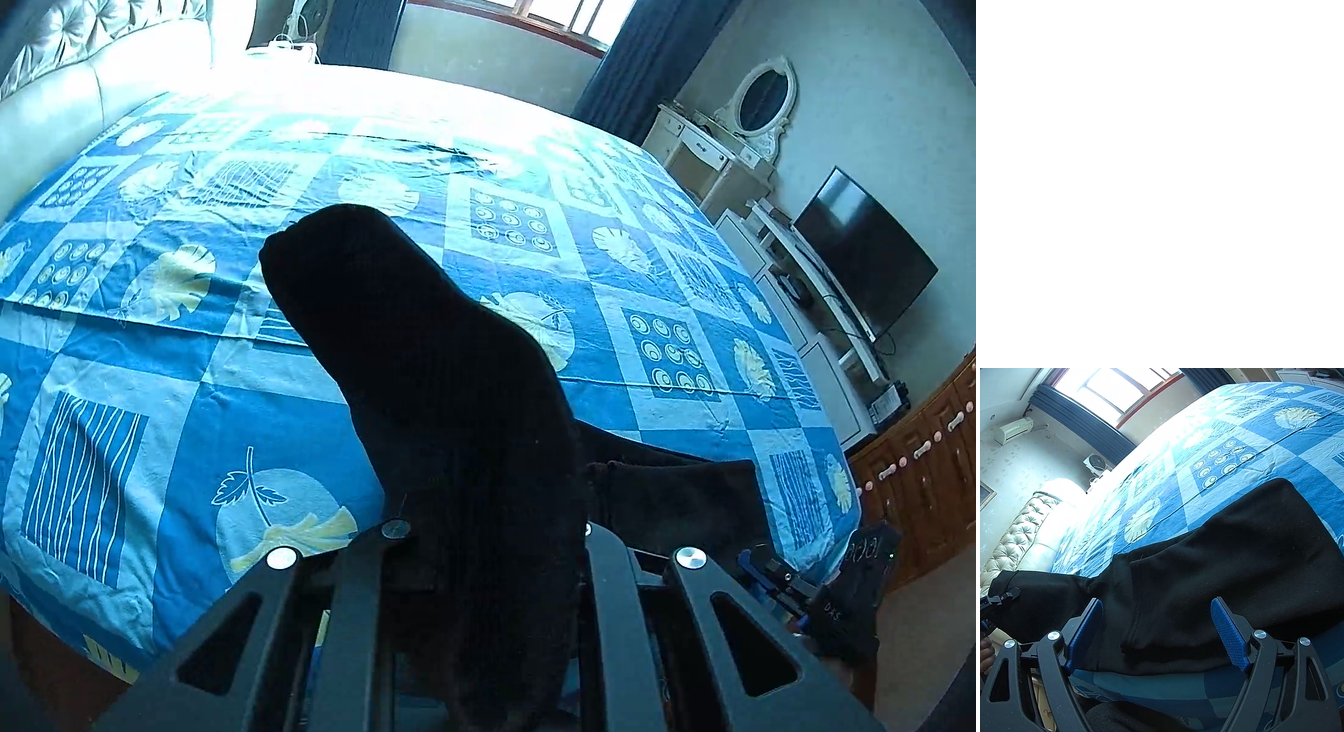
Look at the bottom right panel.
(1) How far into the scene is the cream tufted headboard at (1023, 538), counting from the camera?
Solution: The estimated depth of the cream tufted headboard at (1023, 538) from the camera is 1117 mm.
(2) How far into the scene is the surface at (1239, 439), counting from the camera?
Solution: The estimated depth of the surface at (1239, 439) from the camera is 307 mm.
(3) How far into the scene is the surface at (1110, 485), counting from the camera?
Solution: The estimated depth of the surface at (1110, 485) from the camera is 1069 mm.
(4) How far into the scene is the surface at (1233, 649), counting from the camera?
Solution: The estimated depth of the surface at (1233, 649) from the camera is 73 mm.
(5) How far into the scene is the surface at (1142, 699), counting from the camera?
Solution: The estimated depth of the surface at (1142, 699) from the camera is 157 mm.
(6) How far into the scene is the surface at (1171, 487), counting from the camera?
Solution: The estimated depth of the surface at (1171, 487) from the camera is 406 mm.
